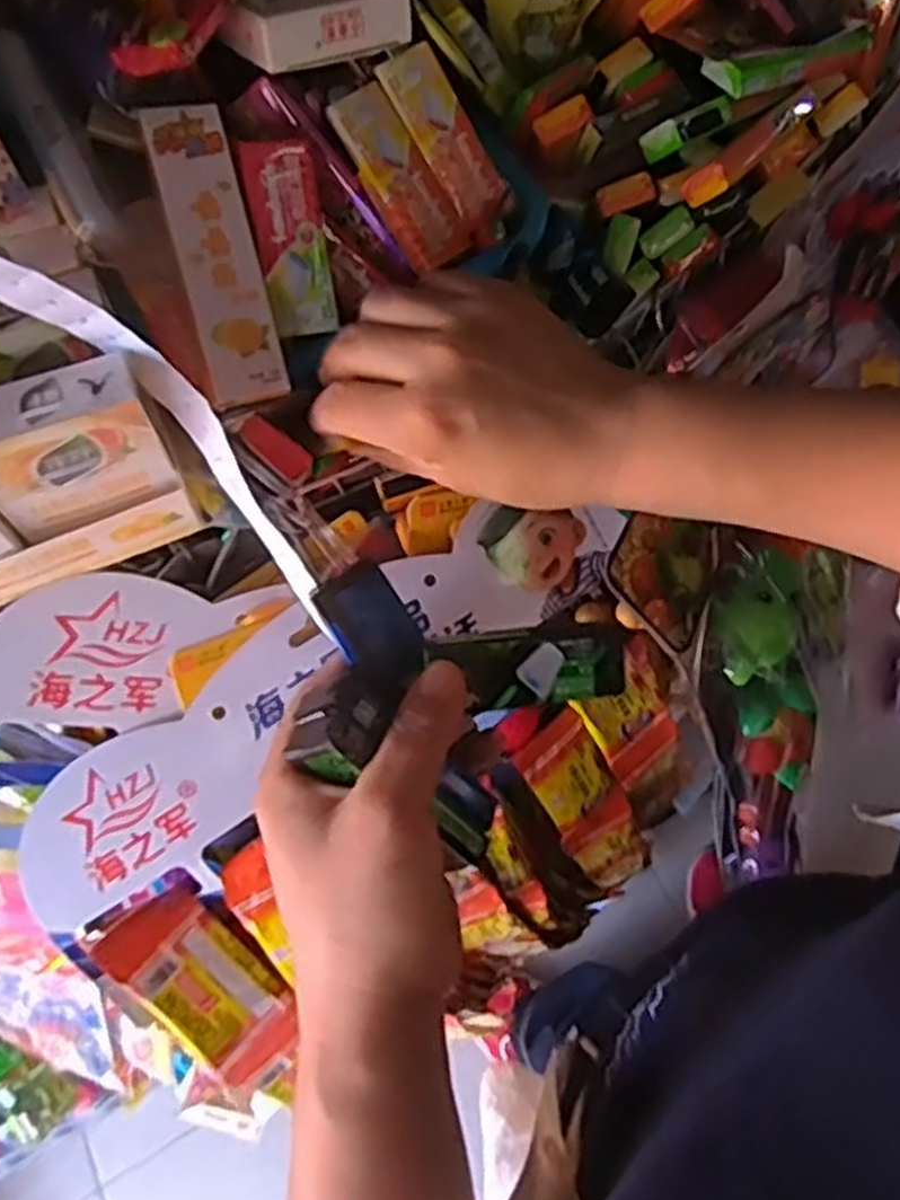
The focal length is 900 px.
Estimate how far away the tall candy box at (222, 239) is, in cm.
36.3
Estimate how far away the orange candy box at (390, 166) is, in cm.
39.7
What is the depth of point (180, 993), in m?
0.383
